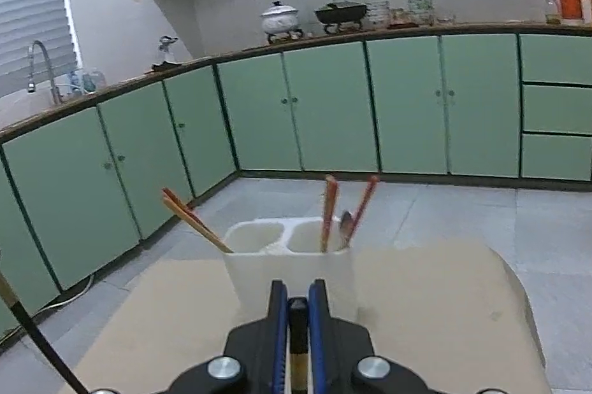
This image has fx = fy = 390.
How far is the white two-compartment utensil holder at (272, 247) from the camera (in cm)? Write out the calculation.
Physical size ≈ 14.0 cm
Edge pixels: (228, 270), (352, 268)
Size in the image = √((352 − 228)² + (270 − 268)²) = 124 px
Distance from the camera = focal length × physical size / size in the image = 390 × 14.0 / 124 = 44.0 cm
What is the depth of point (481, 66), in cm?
152.5
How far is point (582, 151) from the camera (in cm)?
144.3
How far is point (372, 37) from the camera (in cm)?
170.7
